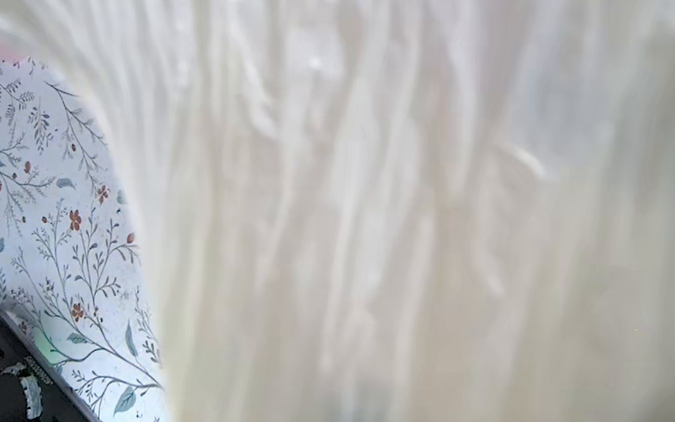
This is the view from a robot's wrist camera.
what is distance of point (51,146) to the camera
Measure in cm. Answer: 52.2
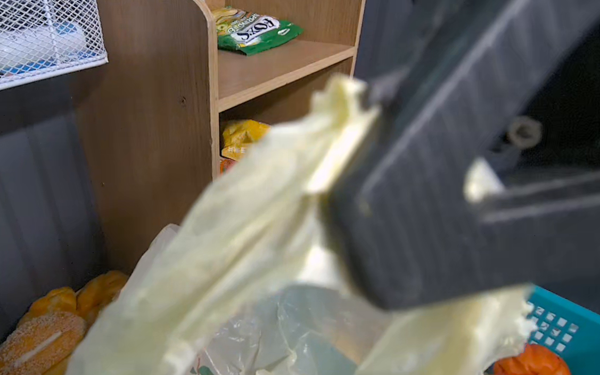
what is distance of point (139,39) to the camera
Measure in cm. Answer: 33.9
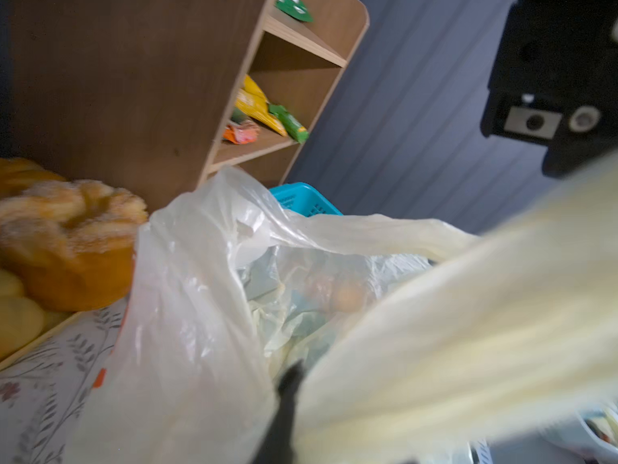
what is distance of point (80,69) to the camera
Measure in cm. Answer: 31.1
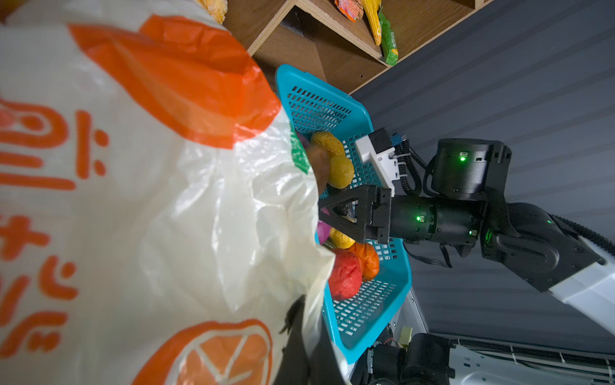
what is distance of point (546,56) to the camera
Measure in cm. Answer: 38.9
